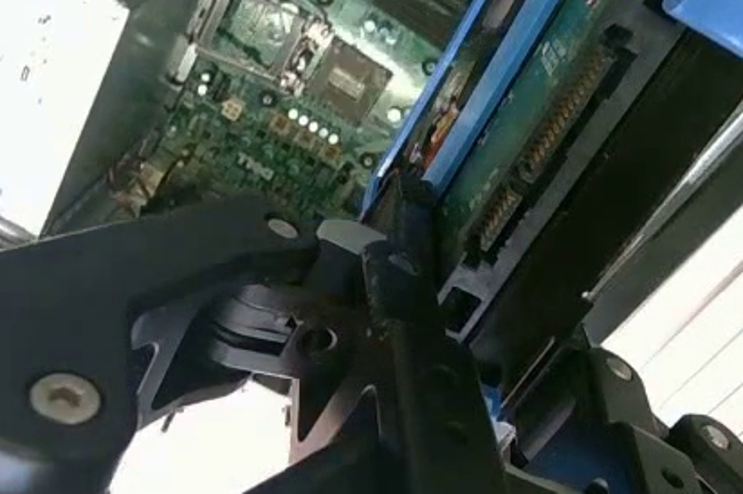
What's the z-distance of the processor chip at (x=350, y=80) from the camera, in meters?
About 0.443 m.

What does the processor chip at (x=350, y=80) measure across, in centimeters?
About 4.0 cm.

